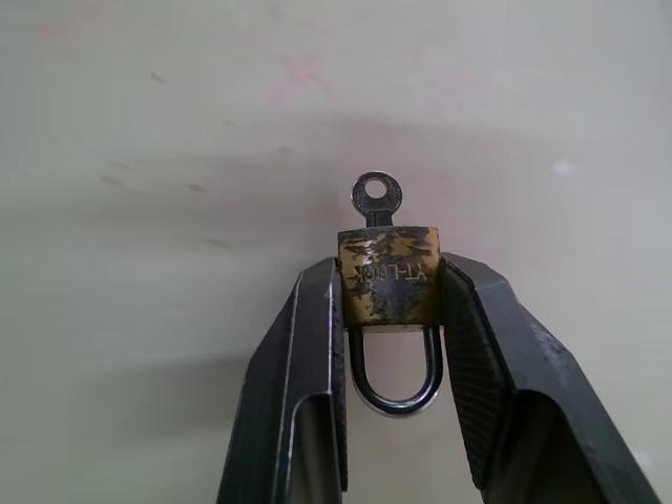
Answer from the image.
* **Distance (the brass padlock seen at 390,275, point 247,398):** 0.042 metres
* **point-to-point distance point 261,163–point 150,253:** 0.038 metres
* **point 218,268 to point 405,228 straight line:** 0.047 metres
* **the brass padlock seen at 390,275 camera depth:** 0.090 metres
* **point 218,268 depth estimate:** 0.105 metres
